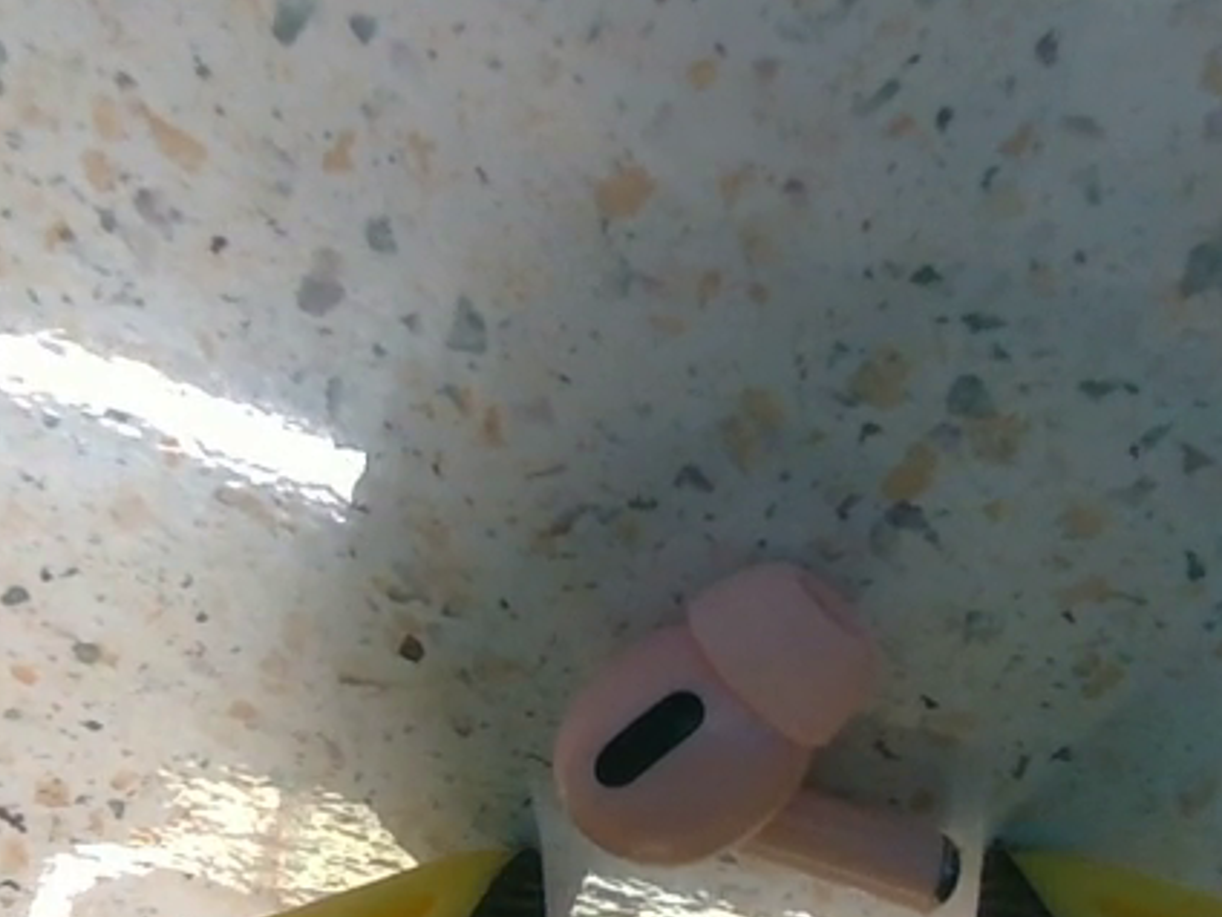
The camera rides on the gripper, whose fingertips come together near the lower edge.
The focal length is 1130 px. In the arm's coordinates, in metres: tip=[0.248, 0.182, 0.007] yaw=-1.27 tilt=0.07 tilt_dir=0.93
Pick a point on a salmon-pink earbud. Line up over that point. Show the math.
Salmon-pink earbud: pixel (710, 742)
Where the gripper would land: (758, 906)
Offset right in the picture ~ -0.003 m
Offset up in the picture ~ 0.022 m
Picture right, in the arm's axes = (cos(yaw), sin(yaw)) = (cos(-1.27), sin(-1.27)) = (0.296, -0.955)
Picture up, in the arm's axes = (-sin(yaw), cos(yaw)) = (0.955, 0.296)
Move = offset right * picture right + offset up * picture up = -0.003 * (0.296, -0.955) + 0.022 * (0.955, 0.296) = (0.020, 0.009) m
New position = tip + move = (0.248, 0.182) + (0.020, 0.009) = (0.268, 0.191) m
Distance to move = sqrt(0.020**2 + 0.009**2) = 0.022 m
Lined up before moving (within 0.02 m)? 0.022 >= 0.02, so no
